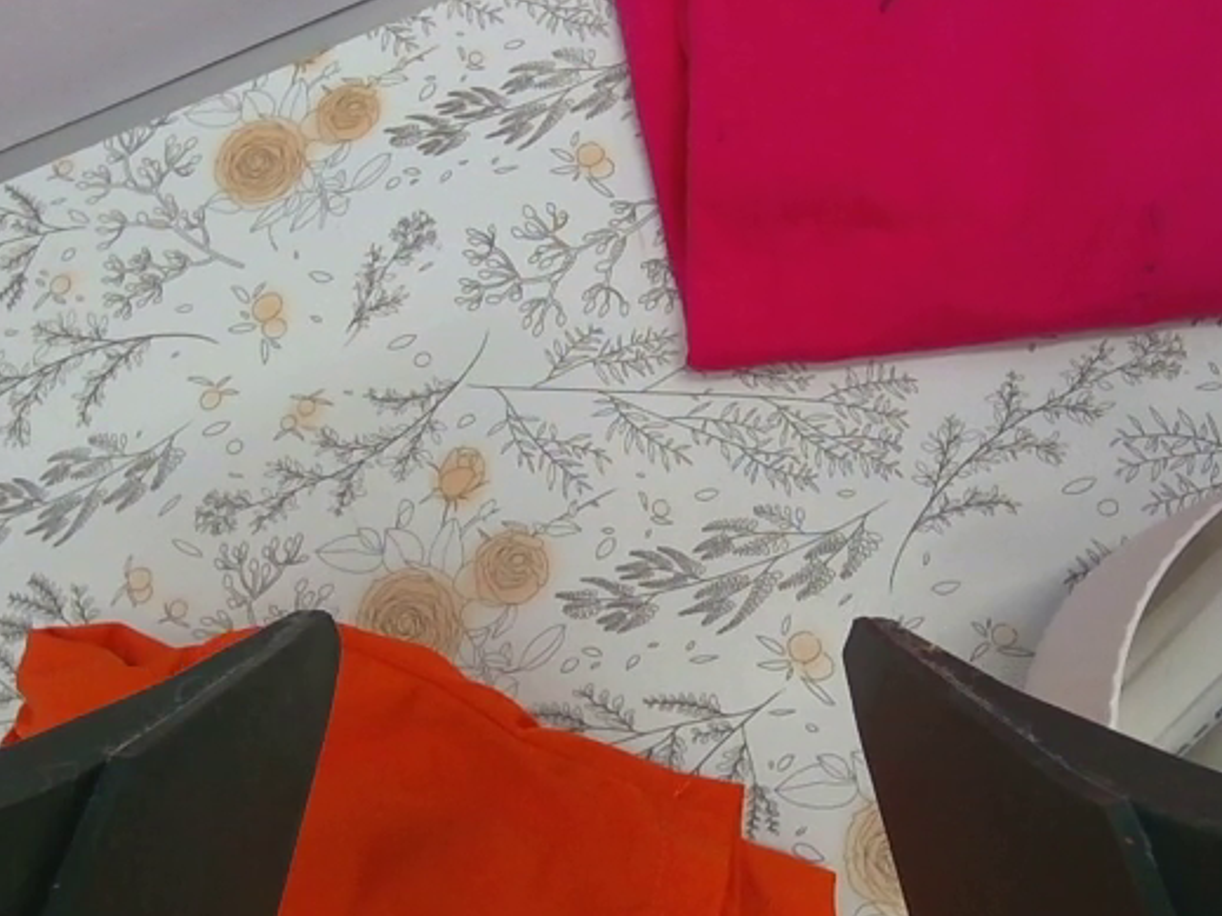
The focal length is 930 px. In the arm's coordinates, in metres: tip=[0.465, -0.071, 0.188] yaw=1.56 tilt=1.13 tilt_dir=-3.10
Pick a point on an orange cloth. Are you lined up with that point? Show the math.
Orange cloth: at (519, 903)
Spot straight below the gripper: (656, 700)
Error right in the image ≈ -0.037 m
Error up in the image ≈ -0.059 m
Image right, in the arm's axes = (cos(yaw), sin(yaw)) = (cos(1.56), sin(1.56)) = (0.011, 1.000)
Image up, in the arm's axes = (-sin(yaw), cos(yaw)) = (-1.000, 0.011)
Move = error right × image right + error up × image up = -0.037 × (0.011, 1.000) + (-0.059) × (-1.000, 0.011) = (0.059, -0.038) m
New position = tip + move = (0.465, -0.071) + (0.059, -0.038) = (0.524, -0.109) m
Length of the move = √(0.059² + (-0.038)²) = 0.070 m
Lined up (within 0.02 m)? 0.070 ≥ 0.02, so no
